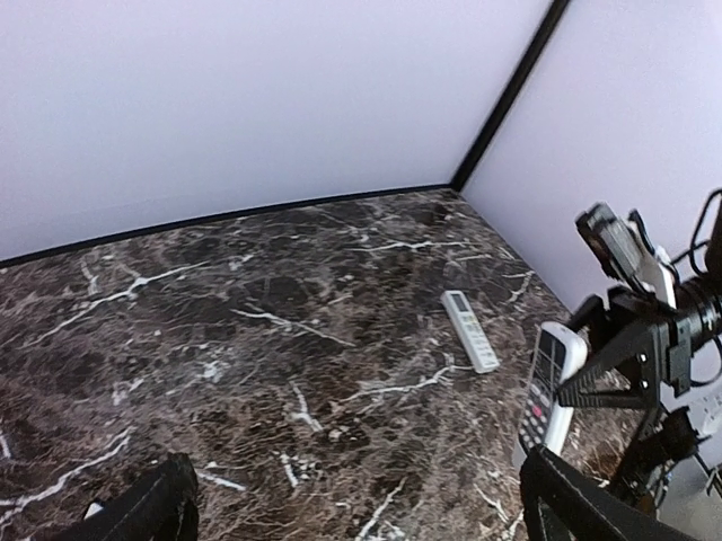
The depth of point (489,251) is 31.4 in.
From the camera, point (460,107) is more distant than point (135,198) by 10.9 in.
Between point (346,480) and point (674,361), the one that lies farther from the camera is point (346,480).
